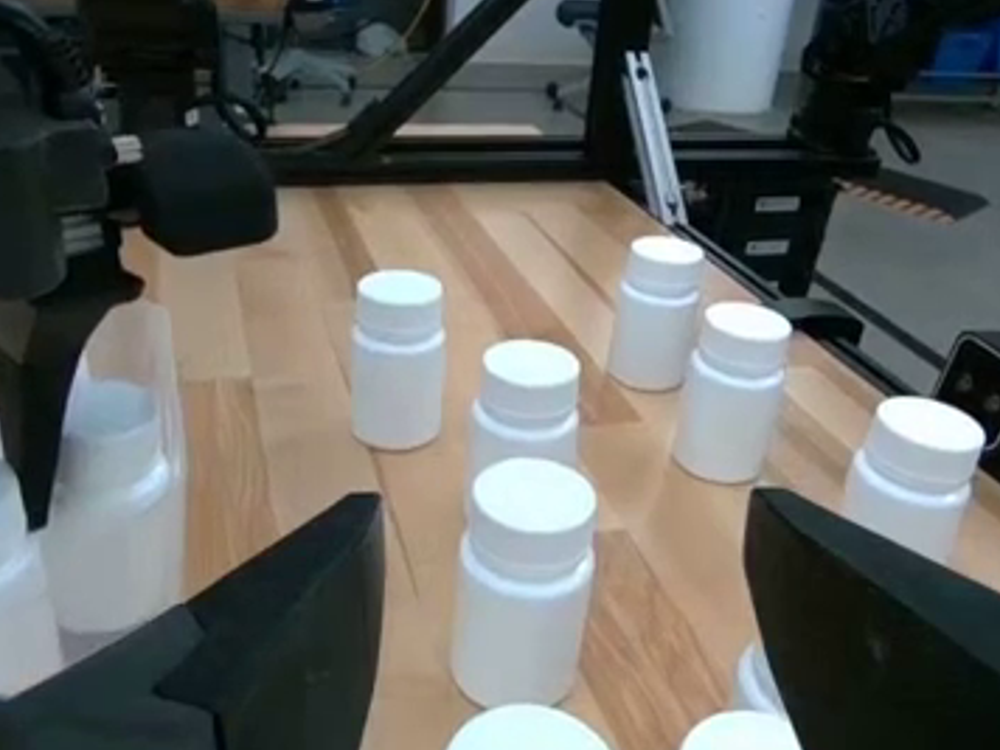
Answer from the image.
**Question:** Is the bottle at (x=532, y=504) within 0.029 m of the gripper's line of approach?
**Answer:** No

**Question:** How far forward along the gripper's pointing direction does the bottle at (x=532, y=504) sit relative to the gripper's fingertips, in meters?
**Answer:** 0.130

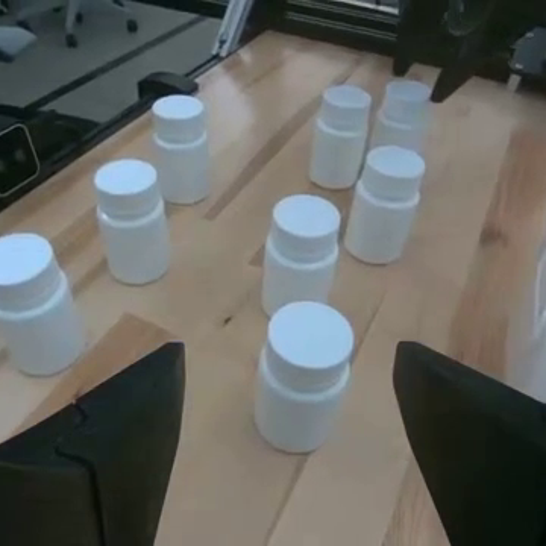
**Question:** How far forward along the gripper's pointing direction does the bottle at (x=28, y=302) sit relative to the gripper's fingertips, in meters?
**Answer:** 0.114

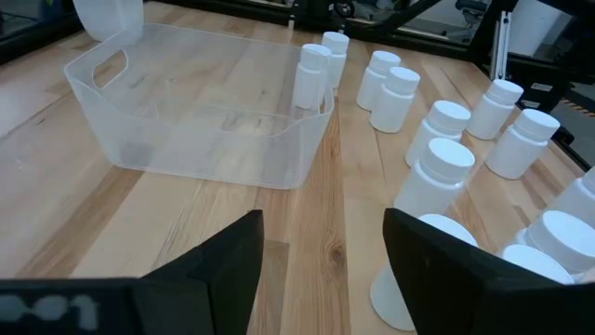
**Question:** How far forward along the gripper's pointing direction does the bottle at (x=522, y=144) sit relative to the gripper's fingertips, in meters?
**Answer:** 0.207

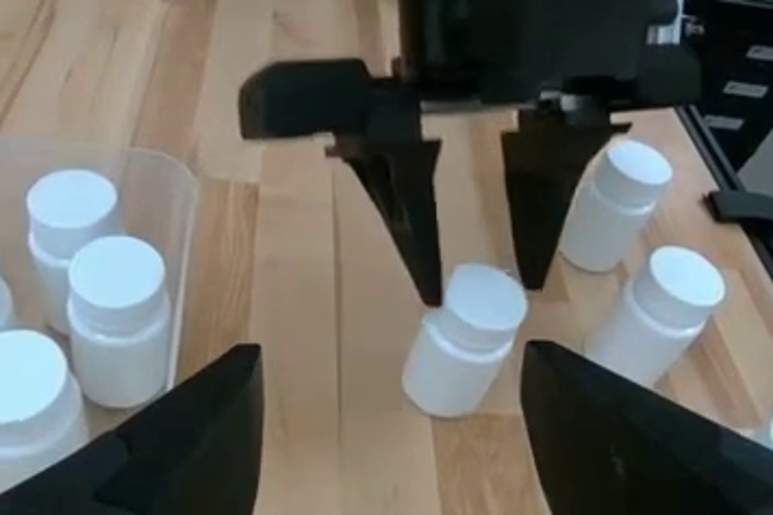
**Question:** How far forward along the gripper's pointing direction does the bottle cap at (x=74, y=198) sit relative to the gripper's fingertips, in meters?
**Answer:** 0.180

